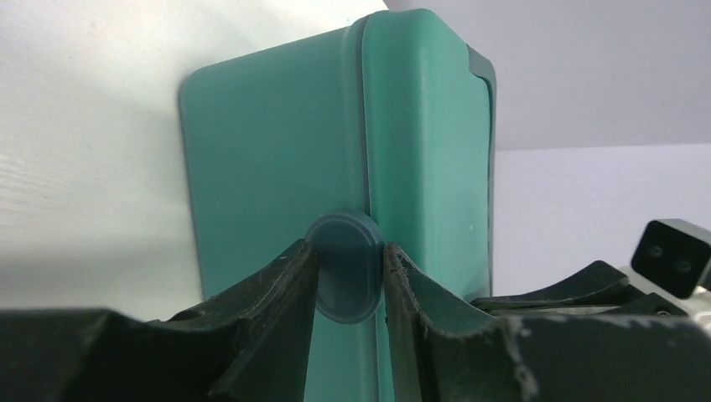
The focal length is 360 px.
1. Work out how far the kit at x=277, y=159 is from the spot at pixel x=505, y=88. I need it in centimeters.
~60.7 cm
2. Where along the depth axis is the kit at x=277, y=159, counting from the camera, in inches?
~6.9 in
